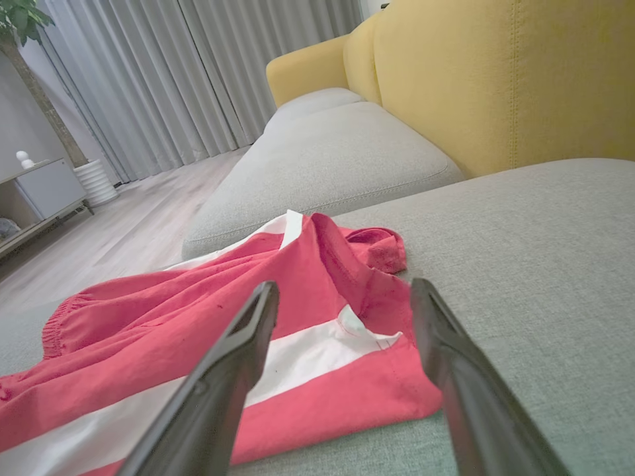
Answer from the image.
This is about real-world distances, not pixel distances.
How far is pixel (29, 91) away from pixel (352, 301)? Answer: roughly 3.90 m
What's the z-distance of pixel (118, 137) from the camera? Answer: roughly 3.56 m
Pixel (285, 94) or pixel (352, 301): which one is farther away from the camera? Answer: pixel (285, 94)
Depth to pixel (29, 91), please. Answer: roughly 2.92 m
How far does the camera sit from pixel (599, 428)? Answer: roughly 0.13 m
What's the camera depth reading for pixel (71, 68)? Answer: roughly 3.29 m
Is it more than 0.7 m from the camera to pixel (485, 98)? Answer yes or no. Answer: no
